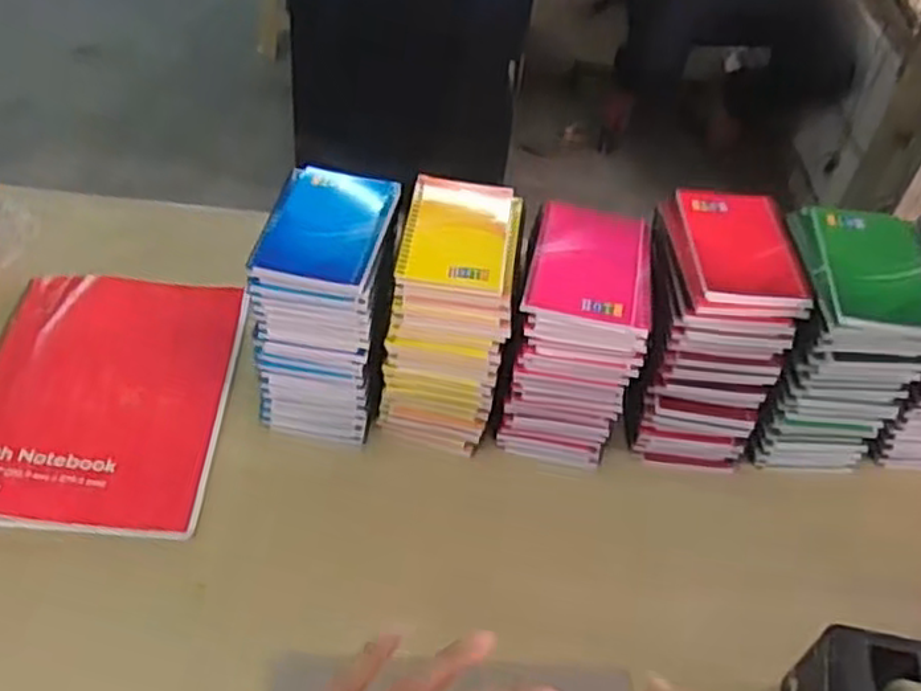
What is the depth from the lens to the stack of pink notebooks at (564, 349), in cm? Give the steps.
Edges: (603, 210), (557, 463)
Physical size parallel to the image plane: about 22.5 cm
Size in pixels = sqrt((603 - 557)^2 + (463 - 210)^2) = 257 px
Focal length: about 860 px
Depth = focal length * physical size / size in pixels = 860 * 22.5 / 257 = 75.3 cm
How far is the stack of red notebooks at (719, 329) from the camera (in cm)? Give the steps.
Edges: (742, 194), (703, 468)
Physical size parallel to the image plane: about 24.8 cm
Size in pixels = sqrt((742 - 703)^2 + (468 - 194)^2) = 277 px
Depth = focal length * physical size / size in pixels = 860 * 24.8 / 277 = 77.0 cm
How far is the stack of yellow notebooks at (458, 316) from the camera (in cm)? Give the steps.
Edges: (469, 182), (433, 445)
Physical size parallel to the image plane: about 23.7 cm
Size in pixels = sqrt((469 - 433)^2 + (445 - 182)^2) = 265 px
Depth = focal length * physical size / size in pixels = 860 * 23.7 / 265 = 76.9 cm
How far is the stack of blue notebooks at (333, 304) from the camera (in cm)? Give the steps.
Edges: (333, 171), (302, 436)
Physical size parallel to the image plane: about 23.4 cm
Size in pixels = sqrt((333 - 302)^2 + (436 - 171)^2) = 267 px
Depth = focal length * physical size / size in pixels = 860 * 23.4 / 267 = 75.4 cm
